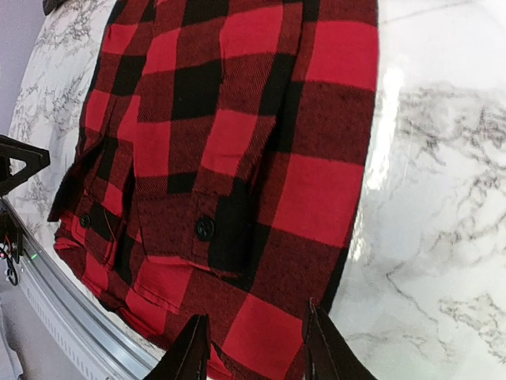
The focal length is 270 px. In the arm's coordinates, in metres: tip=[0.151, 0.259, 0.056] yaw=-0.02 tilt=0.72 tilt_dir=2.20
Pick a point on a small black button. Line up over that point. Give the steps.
Small black button: at (204, 228)
Where the gripper would land: (285, 298)
Error right in the image ≈ -0.040 m
Error up in the image ≈ 0.035 m
Image right, in the arm's axes = (cos(yaw), sin(yaw)) = (cos(-0.02), sin(-0.02)) = (1.000, -0.020)
Image up, in the arm's axes = (-sin(yaw), cos(yaw)) = (0.020, 1.000)
Move = error right * image right + error up * image up = -0.040 * (1.000, -0.020) + 0.035 * (0.020, 1.000) = (-0.039, 0.036) m
Target = tip + move = (0.151, 0.259) + (-0.039, 0.036) = (0.112, 0.295) m
Distance to move = sqrt((-0.039)^2 + 0.036^2) = 0.053 m
Lined up before the move (within 0.02 m)? 0.053 >= 0.02, so no
